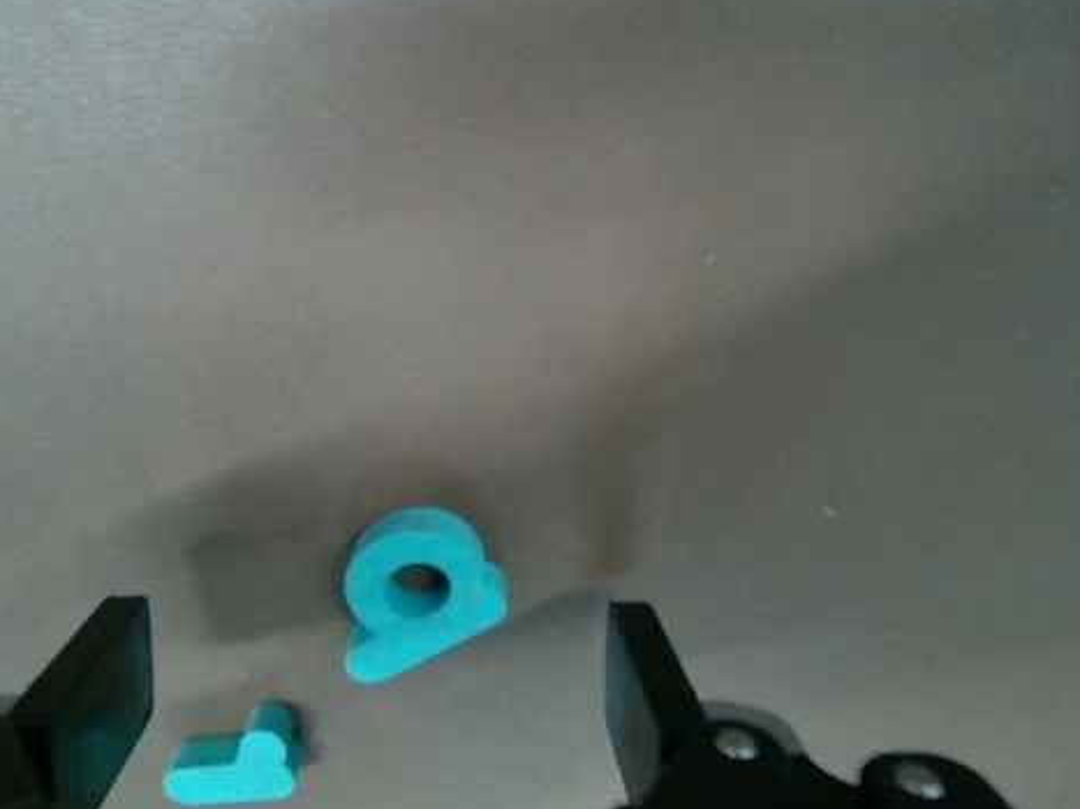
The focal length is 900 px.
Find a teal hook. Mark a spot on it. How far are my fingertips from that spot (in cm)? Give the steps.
Where the fingertips would meet: at (386, 632), depth ≈ 16.4 cm
Teal hook: at (405, 625), depth ≈ 15.0 cm
Ahead = object depth - fingertip depth = 15.0 - 16.4 = -1.4 cm
Right of the fingertips ≈ 0.4 cm
Down from the fingertips ≈ -0.6 cm
Straight-line distance = √(ahead² + right² + down²) = √((-1.4)² + 0.4² + (-0.6)²) = 1.6 cm
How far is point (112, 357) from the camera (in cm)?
14.9
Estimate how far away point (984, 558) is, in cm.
15.0
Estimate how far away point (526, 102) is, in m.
0.13
